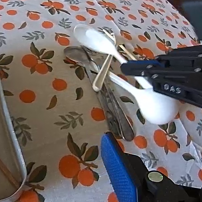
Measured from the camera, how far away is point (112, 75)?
308mm

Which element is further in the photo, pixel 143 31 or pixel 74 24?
pixel 143 31

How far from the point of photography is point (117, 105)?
295 millimetres

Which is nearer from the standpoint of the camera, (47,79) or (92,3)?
(47,79)

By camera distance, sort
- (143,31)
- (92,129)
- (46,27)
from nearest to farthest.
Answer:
(92,129) < (46,27) < (143,31)

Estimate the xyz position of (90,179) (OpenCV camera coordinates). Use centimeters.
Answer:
(-0.8, 8.9, 22.5)

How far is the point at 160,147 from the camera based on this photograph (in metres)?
0.282

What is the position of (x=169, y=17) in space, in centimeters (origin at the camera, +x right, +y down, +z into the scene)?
(20.3, -22.3, 53.1)

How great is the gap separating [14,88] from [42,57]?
0.233ft

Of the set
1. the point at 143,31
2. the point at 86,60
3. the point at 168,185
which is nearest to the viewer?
the point at 168,185

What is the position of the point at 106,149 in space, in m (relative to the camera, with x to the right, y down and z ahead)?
(0.004, 0.029, 0.122)

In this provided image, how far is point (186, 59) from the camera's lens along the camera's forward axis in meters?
0.239

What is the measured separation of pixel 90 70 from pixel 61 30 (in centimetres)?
10.0

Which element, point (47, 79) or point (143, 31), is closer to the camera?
point (47, 79)

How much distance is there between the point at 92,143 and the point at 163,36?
1.070ft

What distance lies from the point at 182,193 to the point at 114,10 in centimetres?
44.1

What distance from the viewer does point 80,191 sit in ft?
0.703

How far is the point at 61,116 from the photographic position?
0.256 metres

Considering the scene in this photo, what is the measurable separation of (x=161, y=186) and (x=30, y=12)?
0.379m

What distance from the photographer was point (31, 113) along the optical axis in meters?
0.245

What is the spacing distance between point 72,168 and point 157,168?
11.5 centimetres

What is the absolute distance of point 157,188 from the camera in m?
0.080

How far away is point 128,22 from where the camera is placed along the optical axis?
17.25 inches
